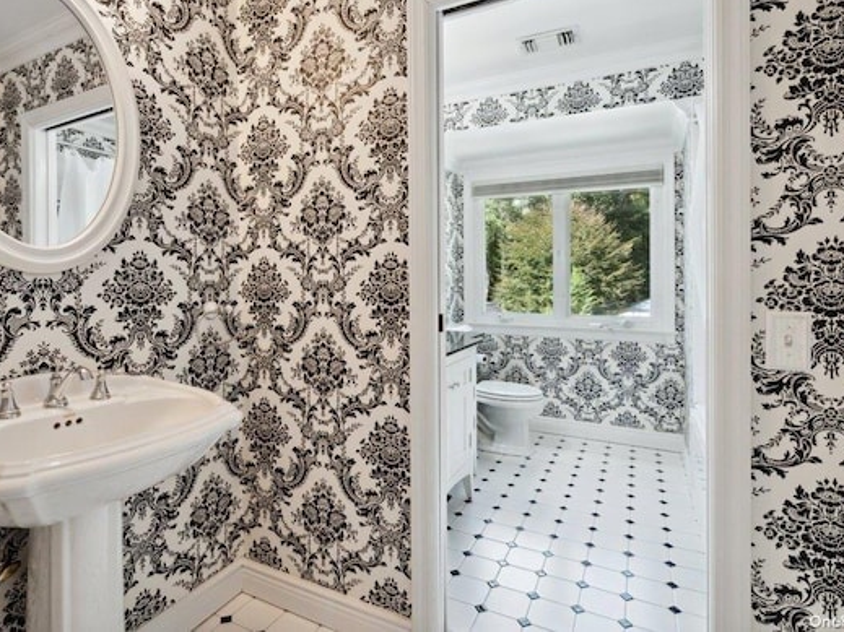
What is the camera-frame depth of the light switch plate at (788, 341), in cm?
110.6
